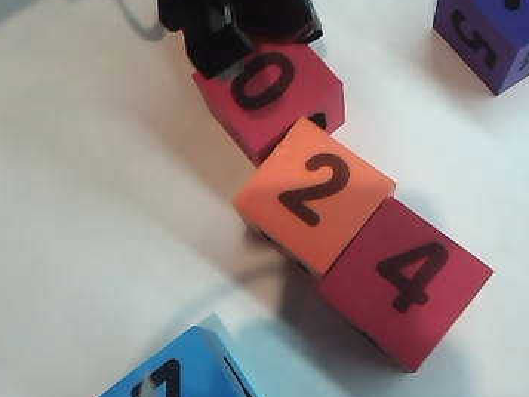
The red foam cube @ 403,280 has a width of 50 millimetres.
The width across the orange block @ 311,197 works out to 49 millimetres.
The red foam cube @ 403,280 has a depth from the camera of 270 millimetres.
